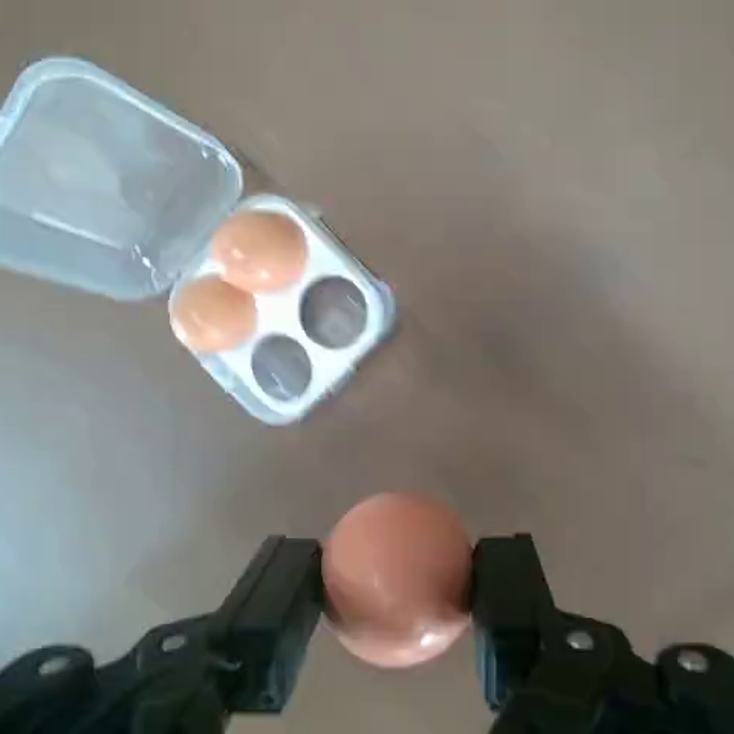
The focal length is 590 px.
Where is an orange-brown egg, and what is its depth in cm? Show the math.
Pixel: (213, 314)
Endpoints: (170, 313), (256, 313)
Apparent span = 256 - 170 = 86 px
Physical span: about 4.4 cm
Depth = focal length * physical span / apparent span = 590 * 4.4 / 86 = 30.2 cm
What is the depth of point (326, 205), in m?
0.337
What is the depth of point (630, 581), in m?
0.352
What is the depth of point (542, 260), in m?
0.321
